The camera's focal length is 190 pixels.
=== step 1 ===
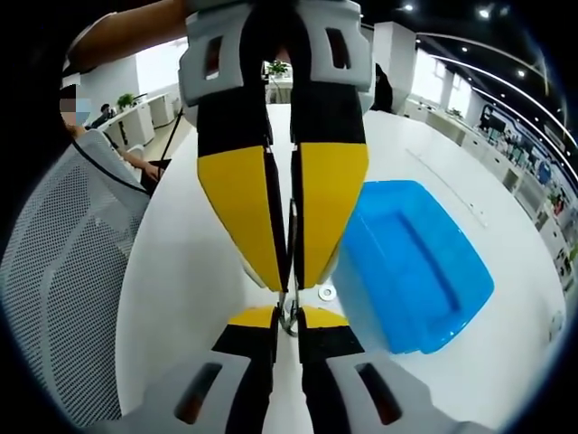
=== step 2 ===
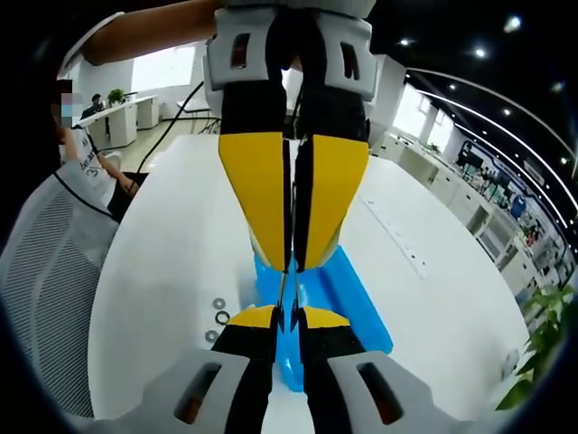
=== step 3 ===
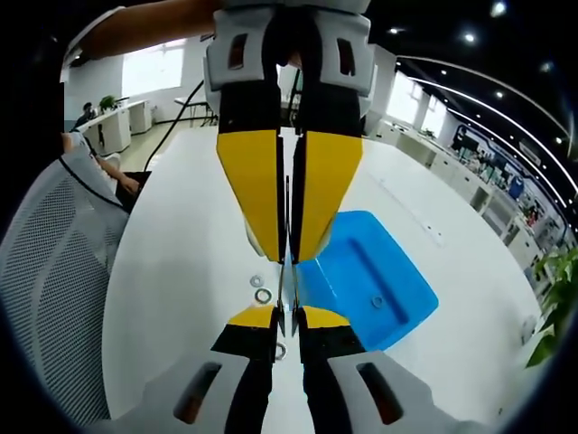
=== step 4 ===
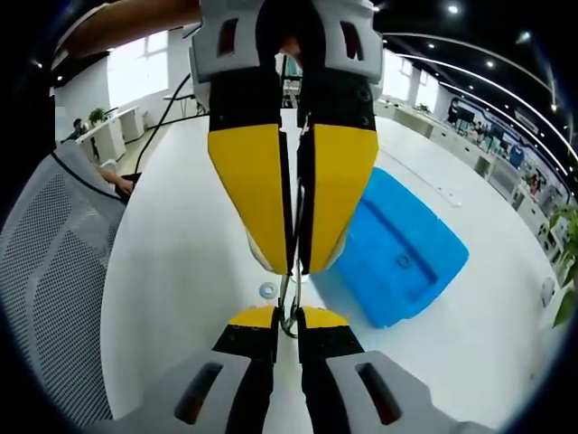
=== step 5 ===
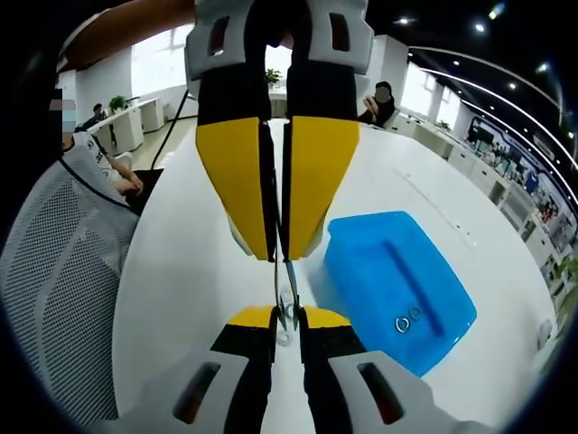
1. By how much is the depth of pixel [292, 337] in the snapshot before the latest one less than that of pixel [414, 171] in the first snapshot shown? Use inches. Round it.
8 inches
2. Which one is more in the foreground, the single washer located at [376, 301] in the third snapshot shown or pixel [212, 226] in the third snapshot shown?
The single washer located at [376, 301] in the third snapshot shown
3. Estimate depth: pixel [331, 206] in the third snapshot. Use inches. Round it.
3 inches
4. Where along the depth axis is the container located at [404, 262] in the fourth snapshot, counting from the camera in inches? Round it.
7 inches
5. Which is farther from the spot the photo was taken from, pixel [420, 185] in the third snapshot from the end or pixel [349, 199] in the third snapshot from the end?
Pixel [420, 185] in the third snapshot from the end
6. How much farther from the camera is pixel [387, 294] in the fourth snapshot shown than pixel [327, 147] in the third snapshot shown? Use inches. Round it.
2 inches
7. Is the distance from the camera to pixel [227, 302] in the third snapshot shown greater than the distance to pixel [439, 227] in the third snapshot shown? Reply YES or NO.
NO
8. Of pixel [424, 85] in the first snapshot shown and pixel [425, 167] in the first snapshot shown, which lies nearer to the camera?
Pixel [425, 167] in the first snapshot shown
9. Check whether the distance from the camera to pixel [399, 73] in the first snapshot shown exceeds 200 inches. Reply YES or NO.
NO
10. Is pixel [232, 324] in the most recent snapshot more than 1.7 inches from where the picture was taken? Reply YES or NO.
YES
